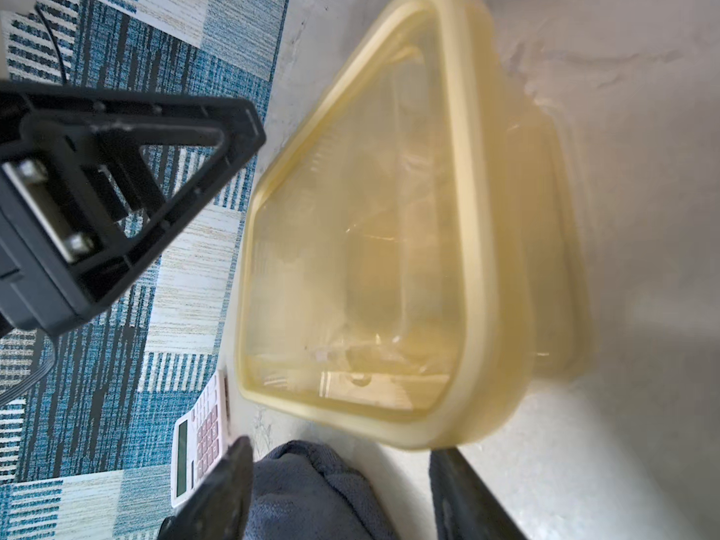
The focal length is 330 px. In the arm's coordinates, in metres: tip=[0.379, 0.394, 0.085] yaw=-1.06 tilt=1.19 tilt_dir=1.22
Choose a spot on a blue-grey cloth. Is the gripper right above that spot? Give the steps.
Blue-grey cloth: pixel (316, 514)
Going straight down, the gripper lands at: (494, 439)
Error right in the image: about -0.075 m
Error up in the image: about -0.038 m
Image right, in the arm's axes = (cos(yaw), sin(yaw)) = (cos(-1.06), sin(-1.06)) = (0.489, -0.872)
Image up, in the arm's axes = (-sin(yaw), cos(yaw)) = (0.872, 0.489)
Move = error right * image right + error up * image up = -0.075 * (0.489, -0.872) + (-0.038) * (0.872, 0.489) = (-0.070, 0.047) m
Goal = tip + move = (0.379, 0.394) + (-0.070, 0.047) = (0.309, 0.441) m
Distance to move = sqrt((-0.070)^2 + 0.047^2) = 0.084 m
Lined up (within 0.02 m)? 0.084 >= 0.02, so no
